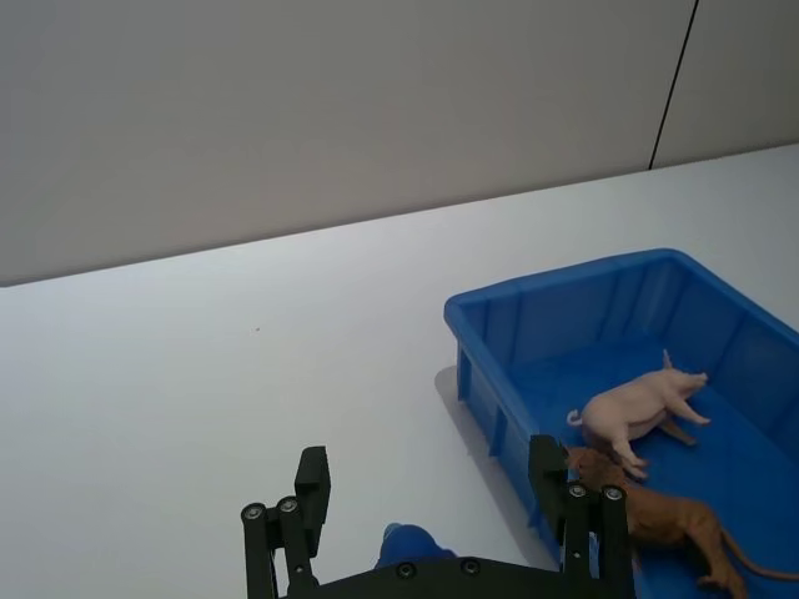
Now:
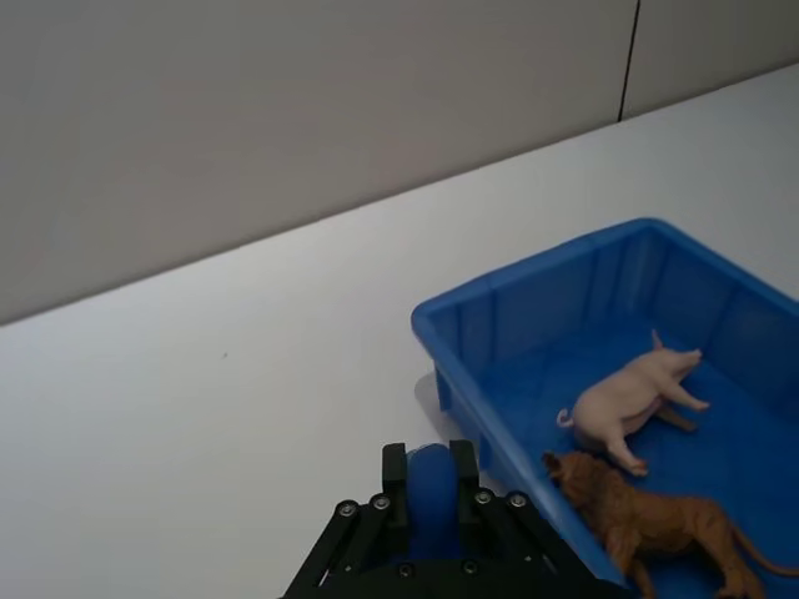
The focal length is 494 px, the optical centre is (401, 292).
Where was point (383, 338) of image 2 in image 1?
[410, 332]
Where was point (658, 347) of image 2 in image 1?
[668, 366]
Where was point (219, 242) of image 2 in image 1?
[263, 229]
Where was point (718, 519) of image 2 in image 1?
[709, 518]
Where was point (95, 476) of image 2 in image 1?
[133, 417]
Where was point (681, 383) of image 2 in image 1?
[686, 400]
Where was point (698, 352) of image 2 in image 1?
[704, 376]
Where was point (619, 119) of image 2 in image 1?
[650, 167]
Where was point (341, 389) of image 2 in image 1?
[367, 371]
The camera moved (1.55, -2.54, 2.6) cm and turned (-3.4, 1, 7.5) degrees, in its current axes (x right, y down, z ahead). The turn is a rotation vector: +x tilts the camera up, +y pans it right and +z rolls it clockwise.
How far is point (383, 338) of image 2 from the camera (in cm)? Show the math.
Same point in image 1: (410, 332)
Lens distortion: small
Corrected for the turn = (410, 332) rotated by (3.4, -1, -7.5) degrees = (405, 302)
Parallax in y = 302 − 338 = -36 px
Pixels from centre = 302 − 292 = 10 px
Depth = (focal length × move down − pixels from centre × move ahead) / parallax = (494 × (-2.54) − 10 × 2.6) / (-36) = (-1254.76 − 26) / (-36) = -1280.76 / (-36) = 35.6 cm
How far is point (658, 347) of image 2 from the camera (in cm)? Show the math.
Same point in image 1: (668, 366)
Lens distortion: small
Corrected for the turn = (668, 366) rotated by (3.4, -1, -7.5) degrees = (661, 301)
Parallax in y = 301 − 347 = -46 px
Pixels from centre = 301 − 292 = 9 px
Depth = (focal length × move down − pixels from centre × move ahead) / parallax = (494 × (-2.54) − 9 × 2.6) / (-46) = (-1254.76 − 23.4) / (-46) = -1278.16 / (-46) = 27.8 cm
